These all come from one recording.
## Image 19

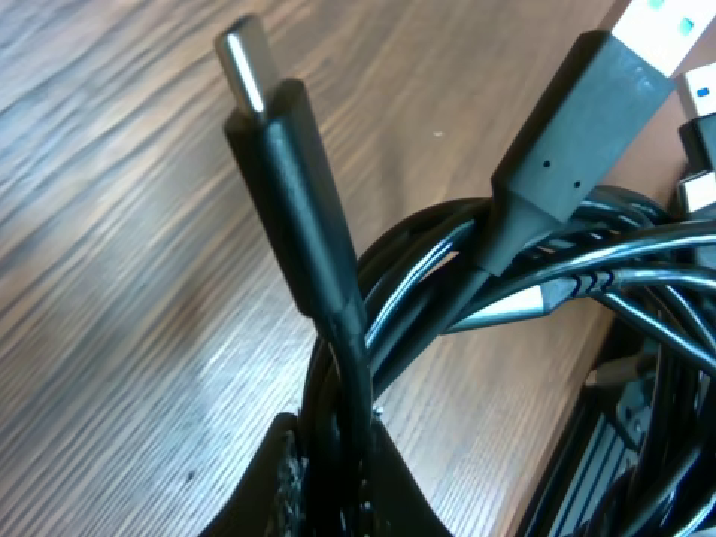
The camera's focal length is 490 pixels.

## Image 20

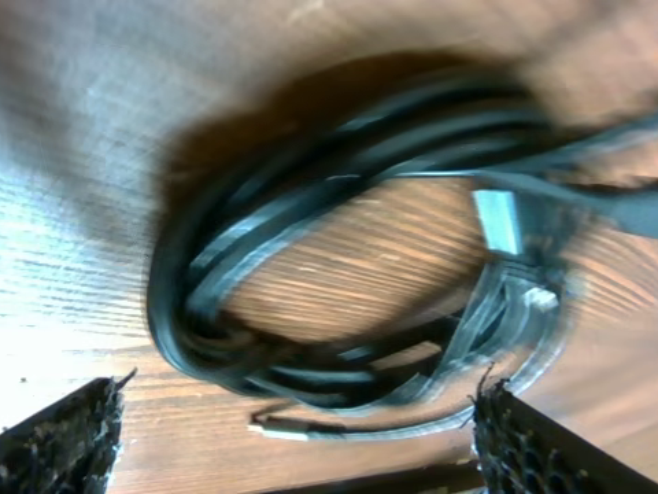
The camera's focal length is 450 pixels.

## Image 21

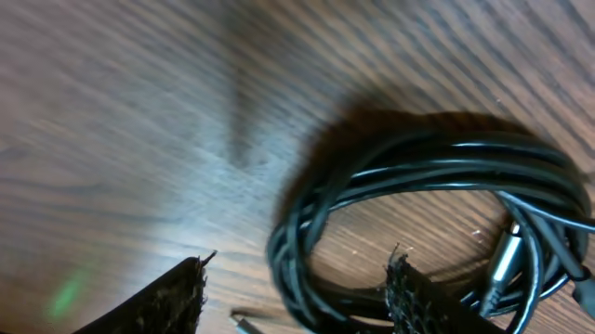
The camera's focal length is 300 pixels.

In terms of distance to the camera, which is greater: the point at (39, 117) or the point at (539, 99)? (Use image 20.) point at (539, 99)
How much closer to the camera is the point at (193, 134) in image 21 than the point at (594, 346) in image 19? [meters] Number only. 0.263
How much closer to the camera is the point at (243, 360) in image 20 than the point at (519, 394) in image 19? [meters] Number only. 0.178
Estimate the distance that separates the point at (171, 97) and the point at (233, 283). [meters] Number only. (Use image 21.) 0.109
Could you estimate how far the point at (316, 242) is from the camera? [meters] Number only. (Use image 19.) 0.069
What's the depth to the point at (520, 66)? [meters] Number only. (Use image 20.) 0.096
